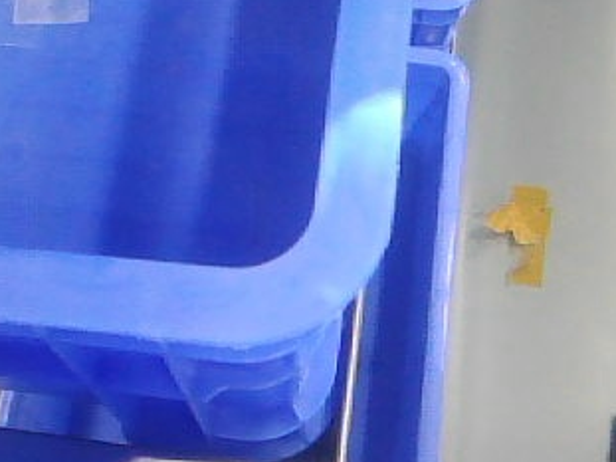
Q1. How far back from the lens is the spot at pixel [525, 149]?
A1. approximately 1233 millimeters

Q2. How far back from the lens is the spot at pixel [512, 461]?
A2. approximately 1067 millimeters

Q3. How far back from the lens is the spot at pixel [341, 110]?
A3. approximately 194 millimeters

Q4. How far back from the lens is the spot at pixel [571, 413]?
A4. approximately 1083 millimeters

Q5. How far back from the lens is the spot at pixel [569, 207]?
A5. approximately 1193 millimeters

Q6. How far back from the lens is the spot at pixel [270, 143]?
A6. approximately 368 millimeters

